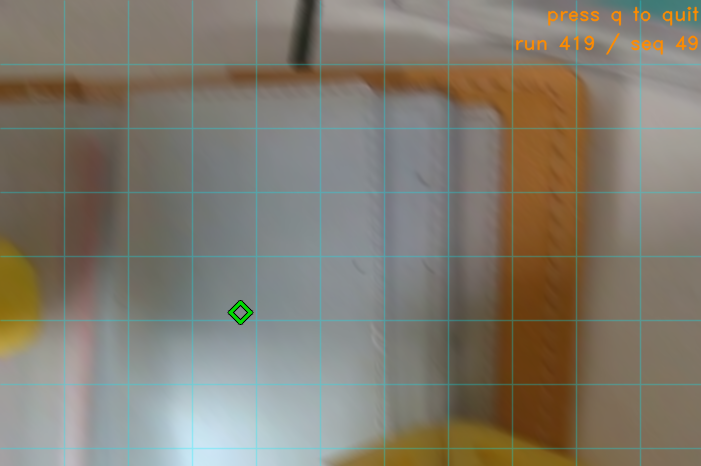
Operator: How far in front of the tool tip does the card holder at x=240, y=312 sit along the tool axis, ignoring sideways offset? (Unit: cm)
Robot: 1.3 cm from the fingertips.
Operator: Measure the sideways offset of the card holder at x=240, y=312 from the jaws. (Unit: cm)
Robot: I'd say 3.1 cm left.
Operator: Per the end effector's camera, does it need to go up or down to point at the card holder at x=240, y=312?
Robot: Nudge it up.
